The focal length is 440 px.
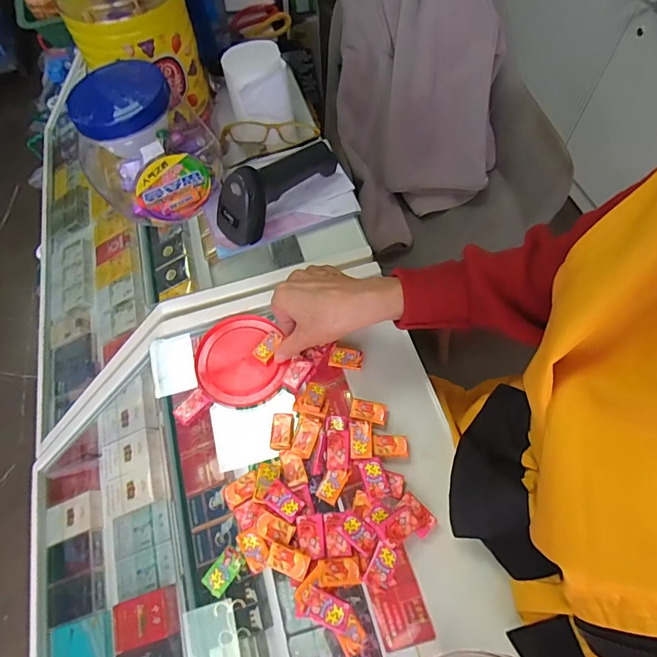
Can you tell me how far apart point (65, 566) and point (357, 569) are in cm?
50.6

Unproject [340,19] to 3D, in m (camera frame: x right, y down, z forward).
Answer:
(0.026, -0.680, 0.958)

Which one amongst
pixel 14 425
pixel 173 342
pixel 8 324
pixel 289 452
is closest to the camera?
pixel 289 452

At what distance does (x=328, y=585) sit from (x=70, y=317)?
0.716 meters

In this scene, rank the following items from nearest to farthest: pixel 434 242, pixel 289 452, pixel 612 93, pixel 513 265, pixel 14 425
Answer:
pixel 513 265 → pixel 289 452 → pixel 434 242 → pixel 612 93 → pixel 14 425

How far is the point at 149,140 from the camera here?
1.502ft

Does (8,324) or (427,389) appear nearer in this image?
(427,389)

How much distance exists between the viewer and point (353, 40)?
0.948m

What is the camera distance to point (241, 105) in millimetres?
581

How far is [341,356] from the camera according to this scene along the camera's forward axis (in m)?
0.461

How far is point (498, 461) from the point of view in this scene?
0.364 m

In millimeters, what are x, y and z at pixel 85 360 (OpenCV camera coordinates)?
(-437, 57, 783)

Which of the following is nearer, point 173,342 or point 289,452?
point 289,452

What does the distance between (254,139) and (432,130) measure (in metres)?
0.563

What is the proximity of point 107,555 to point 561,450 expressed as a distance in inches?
25.77

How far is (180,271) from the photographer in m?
0.772

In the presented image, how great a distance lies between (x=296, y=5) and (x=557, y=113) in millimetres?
1141

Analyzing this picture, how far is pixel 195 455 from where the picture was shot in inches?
24.54

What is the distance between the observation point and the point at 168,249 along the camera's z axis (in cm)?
79.3

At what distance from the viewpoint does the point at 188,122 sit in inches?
22.34

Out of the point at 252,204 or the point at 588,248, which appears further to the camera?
the point at 252,204

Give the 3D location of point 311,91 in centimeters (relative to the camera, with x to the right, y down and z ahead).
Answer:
(-7.1, -100.7, 185.1)

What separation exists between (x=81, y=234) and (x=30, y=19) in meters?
0.489
